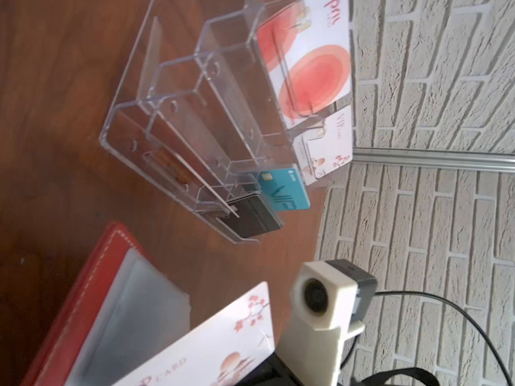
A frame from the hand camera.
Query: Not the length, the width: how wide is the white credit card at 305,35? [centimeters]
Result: approximately 6 centimeters
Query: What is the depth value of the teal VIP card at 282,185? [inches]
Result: approximately 11 inches
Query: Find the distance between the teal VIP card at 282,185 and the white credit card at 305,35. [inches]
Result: approximately 5 inches
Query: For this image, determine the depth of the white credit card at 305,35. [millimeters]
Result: approximately 172 millimeters
